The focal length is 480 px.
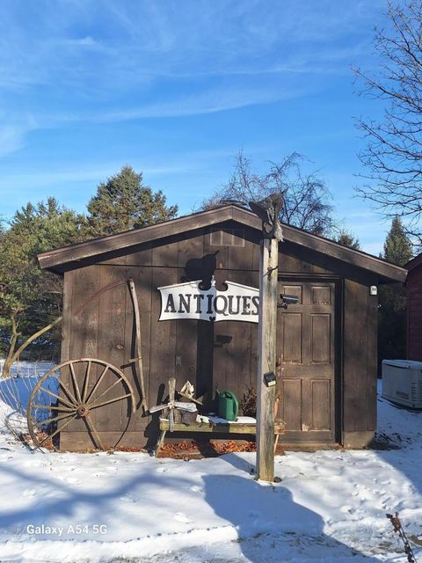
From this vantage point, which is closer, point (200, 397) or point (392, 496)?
point (392, 496)

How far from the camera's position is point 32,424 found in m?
6.55

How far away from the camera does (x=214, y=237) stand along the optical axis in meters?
6.95

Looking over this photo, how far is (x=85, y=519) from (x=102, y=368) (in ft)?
8.94

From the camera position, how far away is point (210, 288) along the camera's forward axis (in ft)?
22.5

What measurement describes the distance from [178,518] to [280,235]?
9.92 ft

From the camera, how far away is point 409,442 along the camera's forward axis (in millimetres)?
7504

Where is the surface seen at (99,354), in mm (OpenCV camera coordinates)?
(-1536, 1002, 6695)

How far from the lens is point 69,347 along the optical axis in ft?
21.9

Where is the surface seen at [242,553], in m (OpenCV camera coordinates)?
(0.24, 2.12, 3.77)

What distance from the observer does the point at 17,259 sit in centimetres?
1842

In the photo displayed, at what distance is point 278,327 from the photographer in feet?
23.0

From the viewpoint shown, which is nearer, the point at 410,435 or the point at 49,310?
the point at 410,435

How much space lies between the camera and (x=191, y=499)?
4652 millimetres

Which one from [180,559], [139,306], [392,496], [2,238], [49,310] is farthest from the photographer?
[2,238]

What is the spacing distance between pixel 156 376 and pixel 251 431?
59.6 inches

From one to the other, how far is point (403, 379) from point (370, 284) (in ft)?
13.3

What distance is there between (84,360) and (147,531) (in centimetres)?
301

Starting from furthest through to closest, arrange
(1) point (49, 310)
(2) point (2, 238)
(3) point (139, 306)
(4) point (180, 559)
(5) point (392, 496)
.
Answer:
(2) point (2, 238), (1) point (49, 310), (3) point (139, 306), (5) point (392, 496), (4) point (180, 559)

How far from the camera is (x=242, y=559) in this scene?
145 inches

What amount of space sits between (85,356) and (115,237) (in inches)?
66.3

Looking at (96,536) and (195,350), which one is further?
(195,350)

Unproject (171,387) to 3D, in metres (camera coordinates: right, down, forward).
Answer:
(-0.51, 1.39, 6.38)
